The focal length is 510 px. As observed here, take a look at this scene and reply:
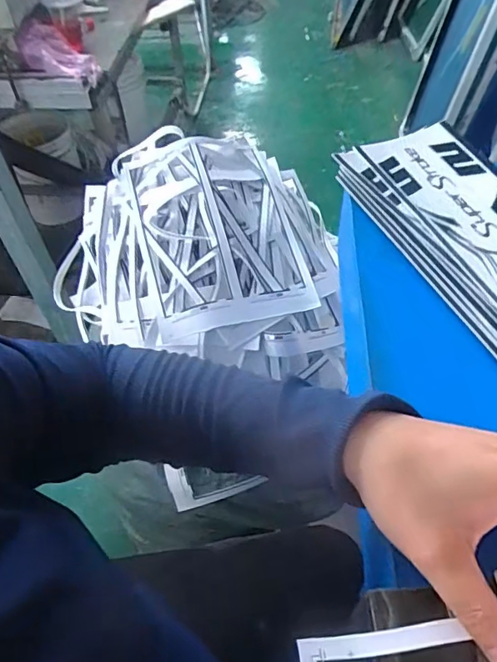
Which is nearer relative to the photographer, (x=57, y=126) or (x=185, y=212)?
(x=185, y=212)

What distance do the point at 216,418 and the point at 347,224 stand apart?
261 millimetres

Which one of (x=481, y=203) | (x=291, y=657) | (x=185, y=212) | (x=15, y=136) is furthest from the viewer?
(x=15, y=136)

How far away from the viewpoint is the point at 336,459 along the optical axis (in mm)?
271

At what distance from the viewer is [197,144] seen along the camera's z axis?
2.544ft

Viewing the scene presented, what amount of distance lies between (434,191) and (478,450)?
0.887 feet

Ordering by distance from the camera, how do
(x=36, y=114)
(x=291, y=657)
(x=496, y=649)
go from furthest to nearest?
(x=36, y=114), (x=291, y=657), (x=496, y=649)

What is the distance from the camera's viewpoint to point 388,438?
0.260 metres

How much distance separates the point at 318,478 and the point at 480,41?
77.92 inches

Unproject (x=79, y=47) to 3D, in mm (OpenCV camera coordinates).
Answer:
(-497, -833, 1491)

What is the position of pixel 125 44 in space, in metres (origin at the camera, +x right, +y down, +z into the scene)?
(-0.416, -0.968, 1.713)

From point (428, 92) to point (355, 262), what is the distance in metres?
1.932

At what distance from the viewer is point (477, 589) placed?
22.5 centimetres

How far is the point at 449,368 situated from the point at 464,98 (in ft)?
5.604

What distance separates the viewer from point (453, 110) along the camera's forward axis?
1848 mm

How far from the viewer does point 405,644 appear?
23.1 centimetres

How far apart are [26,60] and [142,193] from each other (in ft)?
3.189

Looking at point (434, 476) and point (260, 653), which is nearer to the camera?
point (434, 476)

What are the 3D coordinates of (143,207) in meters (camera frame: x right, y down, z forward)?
(-0.161, -0.190, 0.778)

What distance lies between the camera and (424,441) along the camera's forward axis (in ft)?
0.855

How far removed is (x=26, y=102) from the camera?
151.2 cm

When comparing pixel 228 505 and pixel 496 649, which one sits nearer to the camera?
pixel 496 649

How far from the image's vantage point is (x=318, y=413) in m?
0.284
